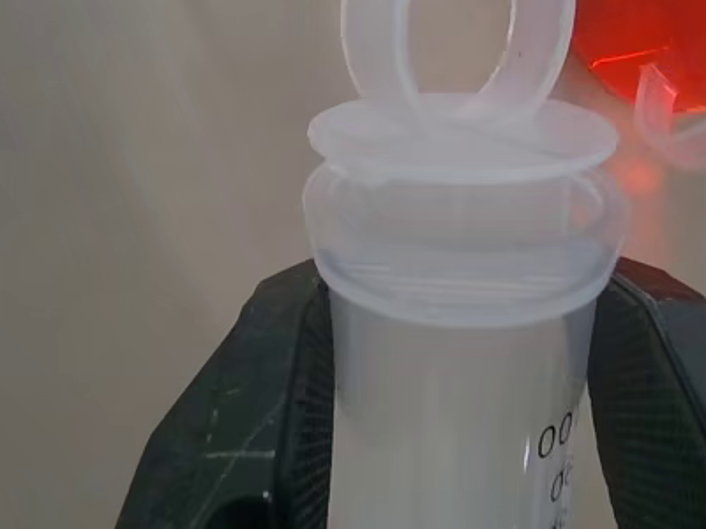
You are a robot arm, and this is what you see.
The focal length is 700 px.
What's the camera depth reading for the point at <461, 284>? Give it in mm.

Maybe 78 millimeters.

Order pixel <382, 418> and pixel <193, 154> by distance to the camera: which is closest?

The nearer one is pixel <382, 418>.

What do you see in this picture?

A translucent plastic container with a looped stopper in its top sits between two dark gripper fingers above a plain light surface, with part of a bright red object in the upper right corner.

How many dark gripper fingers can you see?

You can see two dark gripper fingers.

